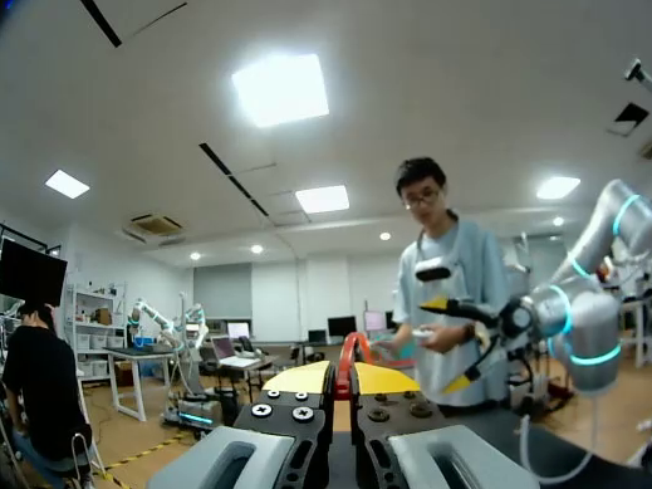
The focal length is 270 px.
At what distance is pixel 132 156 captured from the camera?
200.7 centimetres

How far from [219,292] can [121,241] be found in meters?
2.335

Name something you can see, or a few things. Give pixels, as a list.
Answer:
- red tape (349, 348)

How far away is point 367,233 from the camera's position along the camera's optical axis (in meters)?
4.382

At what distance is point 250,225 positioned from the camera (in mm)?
4032

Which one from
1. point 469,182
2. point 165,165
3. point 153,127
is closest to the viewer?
point 153,127

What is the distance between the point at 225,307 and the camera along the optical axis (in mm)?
5134

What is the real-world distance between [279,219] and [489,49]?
335.7cm

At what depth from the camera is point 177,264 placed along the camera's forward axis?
206.04 inches

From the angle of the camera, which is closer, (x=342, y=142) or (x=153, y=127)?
(x=153, y=127)

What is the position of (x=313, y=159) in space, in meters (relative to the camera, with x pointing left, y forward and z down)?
(0.131, 2.527, -0.839)

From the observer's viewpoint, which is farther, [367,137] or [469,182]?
[469,182]

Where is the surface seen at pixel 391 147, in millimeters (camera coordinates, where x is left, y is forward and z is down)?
(-618, 2398, -938)

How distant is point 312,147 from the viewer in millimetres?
2360

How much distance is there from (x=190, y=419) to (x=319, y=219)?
3.168m

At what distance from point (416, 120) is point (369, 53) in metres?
0.822

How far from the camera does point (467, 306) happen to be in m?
0.395

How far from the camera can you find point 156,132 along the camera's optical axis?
181.1cm
